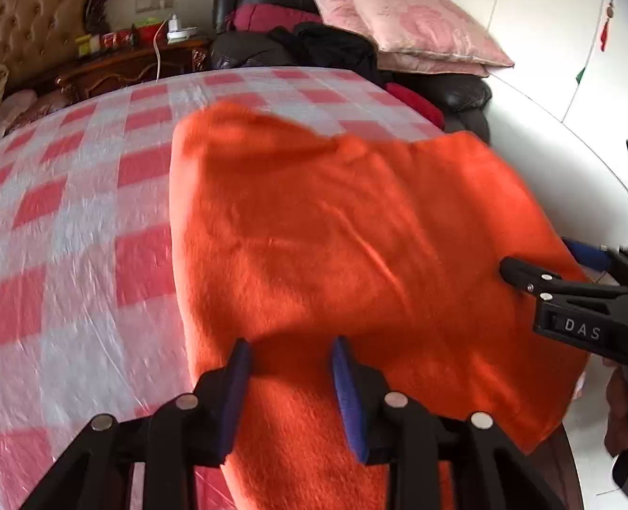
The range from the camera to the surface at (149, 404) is 10.4cm.
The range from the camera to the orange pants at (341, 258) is 14.1cm.
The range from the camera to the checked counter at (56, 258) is 14.0cm.
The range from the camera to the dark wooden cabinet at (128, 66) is 69.1cm.
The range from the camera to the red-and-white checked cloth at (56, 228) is 15.4cm.
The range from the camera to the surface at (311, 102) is 33.5cm.
